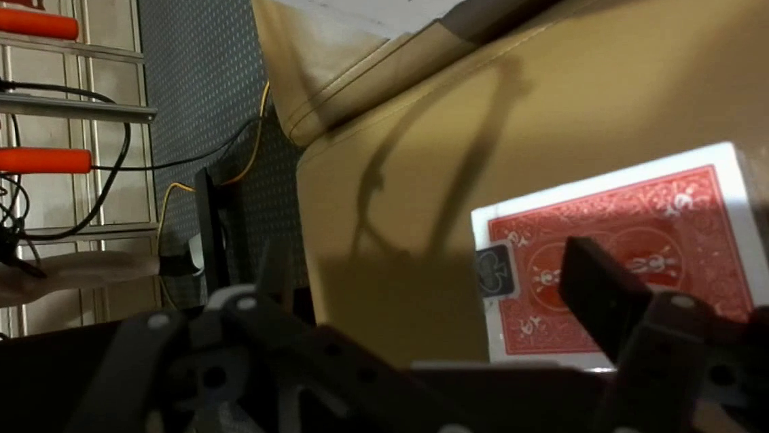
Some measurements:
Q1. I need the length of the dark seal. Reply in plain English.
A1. It's 20 millimeters long.

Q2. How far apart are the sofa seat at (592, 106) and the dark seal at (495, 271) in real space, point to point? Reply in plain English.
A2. About 87 millimeters apart.

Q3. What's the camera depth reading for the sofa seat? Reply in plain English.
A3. Looks like 219 millimeters.

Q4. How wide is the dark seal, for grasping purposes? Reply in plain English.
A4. Approximately 14 millimeters.

